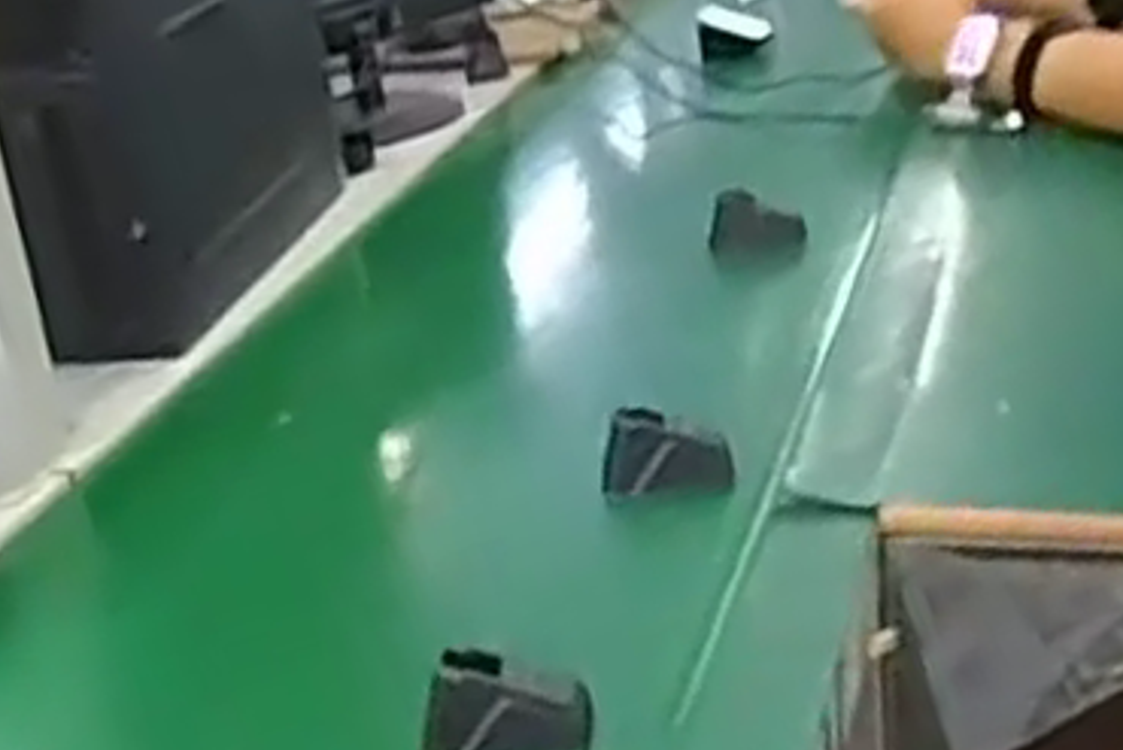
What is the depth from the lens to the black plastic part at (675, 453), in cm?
98.2
